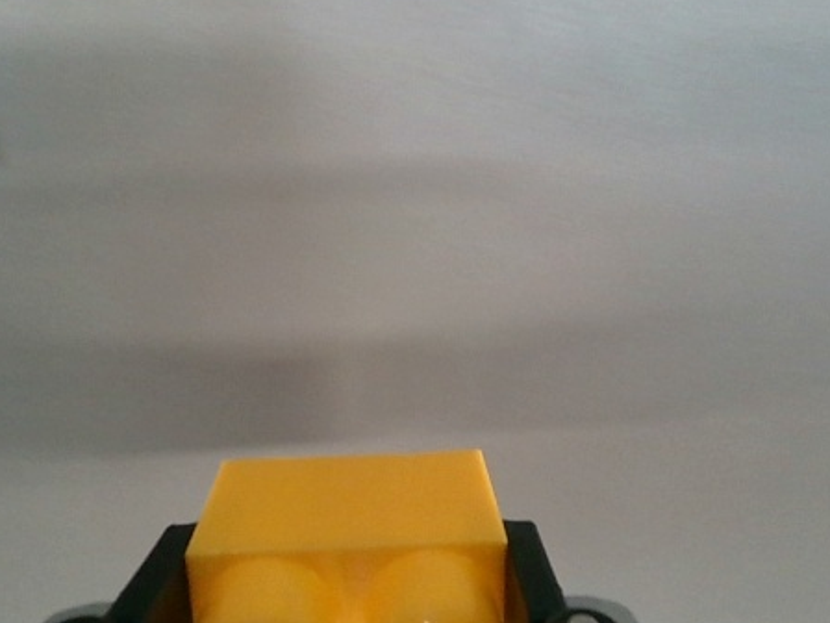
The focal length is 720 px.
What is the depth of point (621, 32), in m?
0.224
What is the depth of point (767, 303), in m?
0.261
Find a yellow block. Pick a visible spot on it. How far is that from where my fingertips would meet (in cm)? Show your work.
Where the fingertips would meet: pixel (353, 552), depth: about 16.4 cm
Yellow block: pixel (338, 568), depth: about 13.8 cm
Forward = object depth - fingertip depth = 13.8 - 16.4 = -2.6 cm
Right of the fingertips: about -0.1 cm
Down from the fingertips: about -0.7 cm
Straight-line distance = sqrt(forward^2 + right^2 + down^2) = sqrt((-2.6)^2 + (-0.1)^2 + (-0.7)^2) = 2.7 cm
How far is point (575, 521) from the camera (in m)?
0.284
